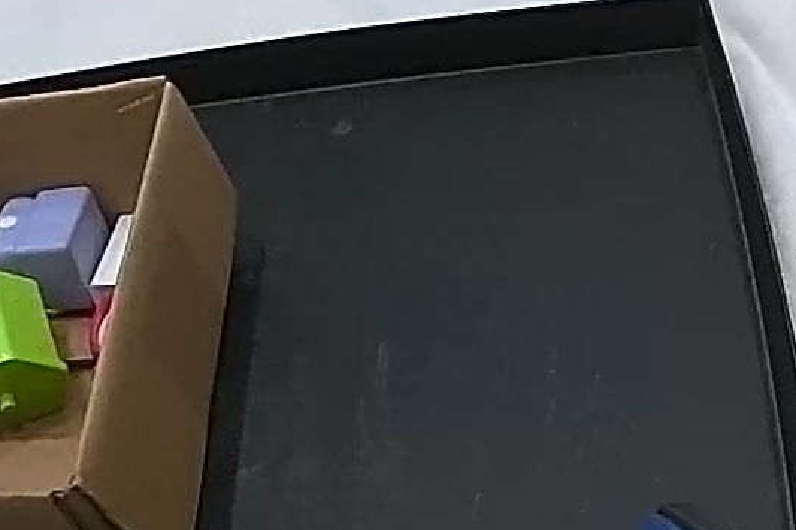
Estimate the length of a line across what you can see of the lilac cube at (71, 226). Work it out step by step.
True size ≈ 4.5 cm
Endpoints: (35, 280), (93, 194)
Size in pixels = √((93 - 35)² + (280 - 194)²) = 104 px
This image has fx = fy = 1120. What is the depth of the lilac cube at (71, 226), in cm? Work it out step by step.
Depth = focal length · true size / size in pixels = 1120 · 4.5 / 104 = 48.5 cm
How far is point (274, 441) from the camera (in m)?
0.430
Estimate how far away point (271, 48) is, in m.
0.547
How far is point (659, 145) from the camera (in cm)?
47.9
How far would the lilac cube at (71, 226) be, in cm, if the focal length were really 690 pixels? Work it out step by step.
Depth = focal length · true size / size in pixels = 690 · 4.5 / 104 = 29.9 cm
